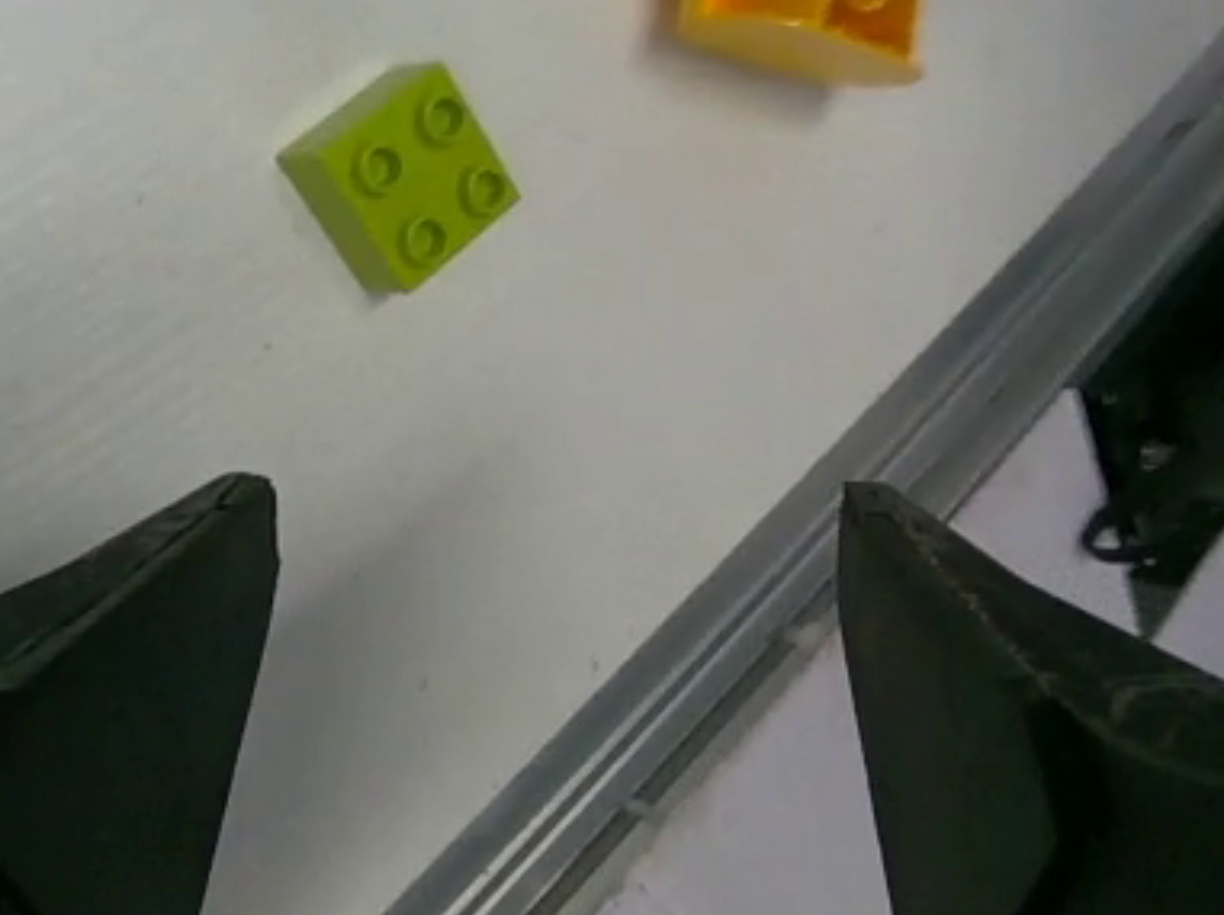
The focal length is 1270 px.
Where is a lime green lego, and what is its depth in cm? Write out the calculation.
Pixel: (403, 178)
Edges: (350, 98), (455, 251)
Span in pixels = sqrt((455 - 350)^2 + (251 - 98)^2) = 186 px
True span ≈ 3.5 cm
Depth = focal length * true span / span in pixels = 1270 * 3.5 / 186 = 23.9 cm
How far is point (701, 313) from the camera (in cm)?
30.7
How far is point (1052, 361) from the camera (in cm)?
40.1
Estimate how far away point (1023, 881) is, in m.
0.083
